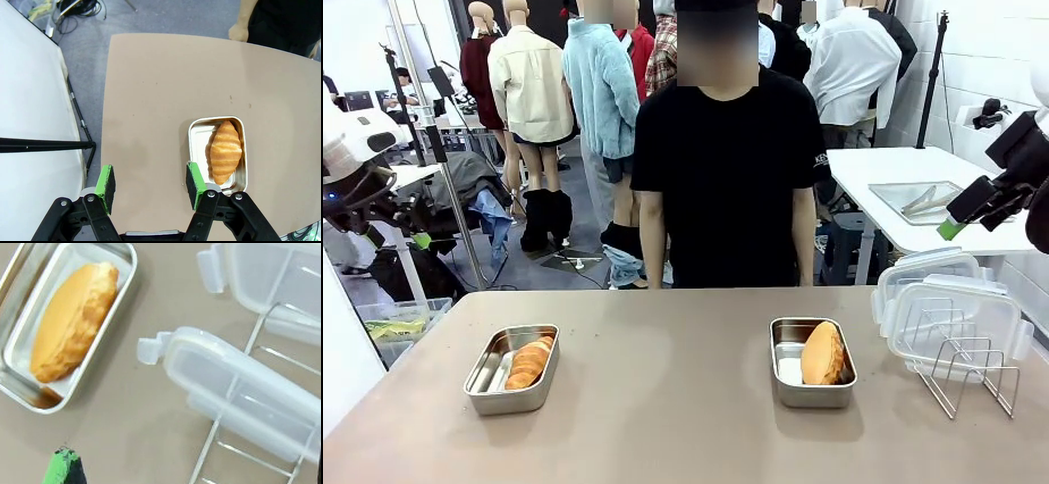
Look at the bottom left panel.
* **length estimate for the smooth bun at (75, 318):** 13.9 centimeters
